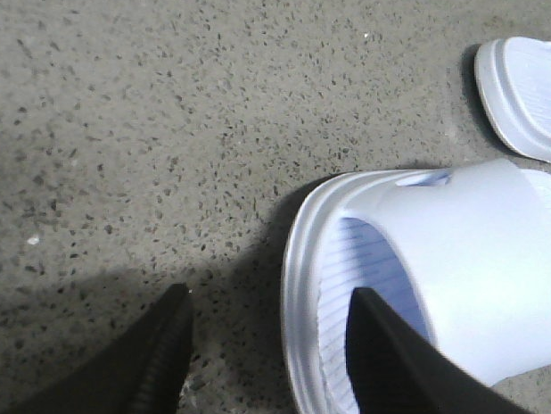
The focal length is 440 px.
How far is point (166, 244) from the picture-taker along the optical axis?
151 millimetres

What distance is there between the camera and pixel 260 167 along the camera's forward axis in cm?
17.9

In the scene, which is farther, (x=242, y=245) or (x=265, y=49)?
(x=265, y=49)

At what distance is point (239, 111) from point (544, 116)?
22.5 centimetres

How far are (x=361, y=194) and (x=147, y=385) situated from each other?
4.82 inches

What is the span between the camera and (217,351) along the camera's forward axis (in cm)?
15.5

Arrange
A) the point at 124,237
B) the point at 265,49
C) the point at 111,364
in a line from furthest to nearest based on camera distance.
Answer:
the point at 265,49
the point at 124,237
the point at 111,364

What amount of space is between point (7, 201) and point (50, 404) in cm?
8.2

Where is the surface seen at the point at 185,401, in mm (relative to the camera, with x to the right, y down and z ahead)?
(-29, 63, 145)

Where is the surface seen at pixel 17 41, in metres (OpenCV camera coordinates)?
(-0.080, -0.051, 0.135)

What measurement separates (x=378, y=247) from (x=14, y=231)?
4.94 inches

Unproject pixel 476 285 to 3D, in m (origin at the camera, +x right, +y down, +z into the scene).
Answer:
(0.074, 0.029, 0.164)

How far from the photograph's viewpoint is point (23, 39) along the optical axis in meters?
0.136

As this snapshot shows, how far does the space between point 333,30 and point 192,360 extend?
16.8cm

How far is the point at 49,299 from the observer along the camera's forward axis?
12.8 centimetres

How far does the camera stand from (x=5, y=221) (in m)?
0.125

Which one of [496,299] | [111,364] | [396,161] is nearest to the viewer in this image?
[111,364]

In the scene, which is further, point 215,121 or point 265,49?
point 265,49

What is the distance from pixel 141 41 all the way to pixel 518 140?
0.243 m

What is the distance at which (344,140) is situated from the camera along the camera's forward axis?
211 millimetres

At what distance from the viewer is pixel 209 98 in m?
0.172

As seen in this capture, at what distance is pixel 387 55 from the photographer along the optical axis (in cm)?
24.4

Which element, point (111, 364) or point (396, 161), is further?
point (396, 161)
